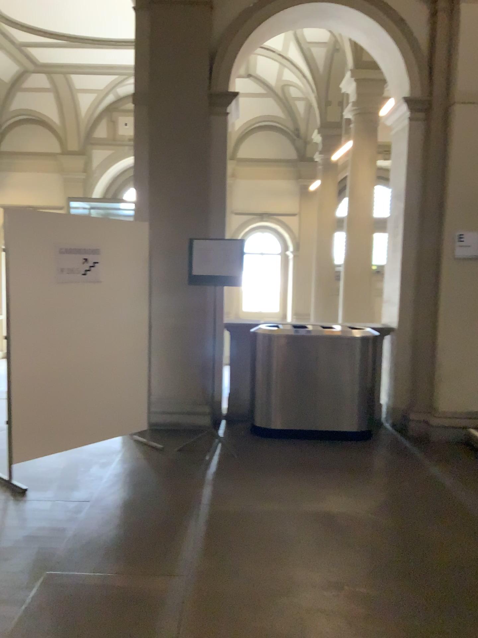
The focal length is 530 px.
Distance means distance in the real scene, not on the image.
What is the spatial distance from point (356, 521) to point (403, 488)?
27.4 inches

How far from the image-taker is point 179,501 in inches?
139

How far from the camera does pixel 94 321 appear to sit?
421 cm

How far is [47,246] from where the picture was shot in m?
3.87

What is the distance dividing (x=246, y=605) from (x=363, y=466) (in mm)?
2037

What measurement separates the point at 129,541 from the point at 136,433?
175 centimetres

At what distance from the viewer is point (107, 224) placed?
4258 millimetres

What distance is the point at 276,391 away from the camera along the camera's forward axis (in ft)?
16.0

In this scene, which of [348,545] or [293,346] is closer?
[348,545]

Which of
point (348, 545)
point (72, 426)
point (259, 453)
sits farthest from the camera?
point (259, 453)

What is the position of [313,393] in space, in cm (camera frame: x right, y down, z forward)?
(68, 71, 490)

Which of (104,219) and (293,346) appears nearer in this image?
(104,219)

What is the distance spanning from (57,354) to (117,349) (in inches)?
21.9

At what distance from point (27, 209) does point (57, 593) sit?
8.24 ft

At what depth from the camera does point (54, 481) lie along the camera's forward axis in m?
3.80

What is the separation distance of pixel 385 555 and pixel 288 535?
550 mm

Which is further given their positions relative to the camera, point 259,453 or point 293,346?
point 293,346

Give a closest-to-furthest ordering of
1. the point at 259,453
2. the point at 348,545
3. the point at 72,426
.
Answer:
the point at 348,545 < the point at 72,426 < the point at 259,453

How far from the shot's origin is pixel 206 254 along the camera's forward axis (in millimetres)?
4516

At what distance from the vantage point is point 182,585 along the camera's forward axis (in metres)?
2.61

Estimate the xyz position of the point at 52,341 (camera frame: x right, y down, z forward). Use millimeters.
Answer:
(-1390, 180, 3936)

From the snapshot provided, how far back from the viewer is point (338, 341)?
16.0 feet

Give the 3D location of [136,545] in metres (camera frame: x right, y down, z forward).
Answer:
(-0.58, 1.28, 2.97)
